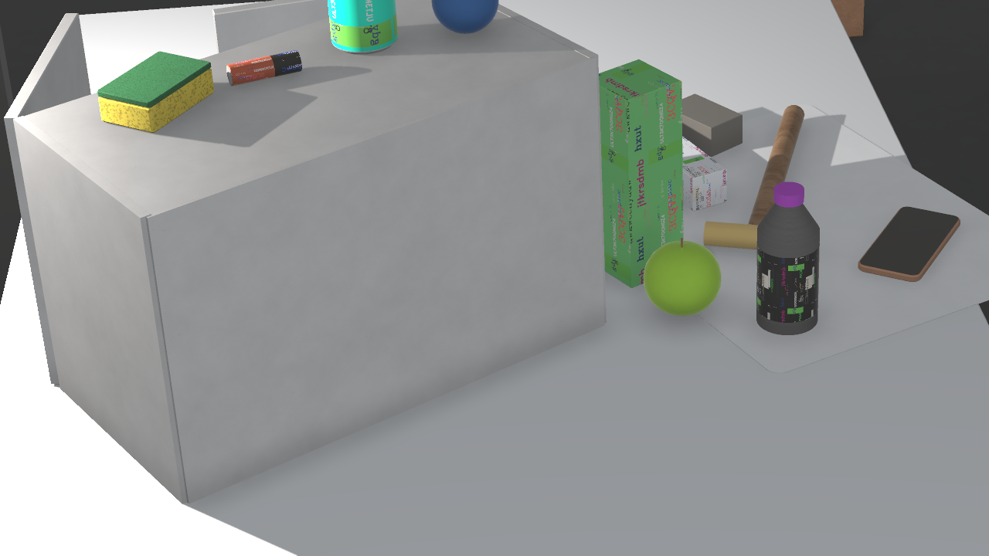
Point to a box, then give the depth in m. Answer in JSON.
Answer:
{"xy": [710, 125], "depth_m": 2.651}

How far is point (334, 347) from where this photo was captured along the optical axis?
7.054 feet

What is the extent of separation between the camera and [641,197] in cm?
236.9

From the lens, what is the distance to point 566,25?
9.875ft

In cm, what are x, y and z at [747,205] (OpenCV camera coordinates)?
(28.4, -8.2, 256.0)

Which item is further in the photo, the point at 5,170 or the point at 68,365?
the point at 5,170

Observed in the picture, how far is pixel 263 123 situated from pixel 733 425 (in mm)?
532

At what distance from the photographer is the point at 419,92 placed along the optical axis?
215.6 centimetres

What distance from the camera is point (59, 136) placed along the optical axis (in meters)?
2.114

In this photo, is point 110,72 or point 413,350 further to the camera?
point 110,72

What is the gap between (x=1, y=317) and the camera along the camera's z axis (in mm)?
2431

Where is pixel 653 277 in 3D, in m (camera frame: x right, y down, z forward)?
(0.162, 0.000, 2.331)

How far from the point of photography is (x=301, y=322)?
211.4 centimetres

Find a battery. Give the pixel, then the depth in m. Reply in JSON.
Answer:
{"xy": [263, 68], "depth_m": 2.185}

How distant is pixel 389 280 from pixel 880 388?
49.2 cm

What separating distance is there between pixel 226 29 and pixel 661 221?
0.495 metres

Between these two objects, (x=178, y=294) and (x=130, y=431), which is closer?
(x=178, y=294)

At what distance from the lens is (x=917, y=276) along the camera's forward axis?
239.3 cm

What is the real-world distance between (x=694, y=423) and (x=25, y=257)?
81.2cm
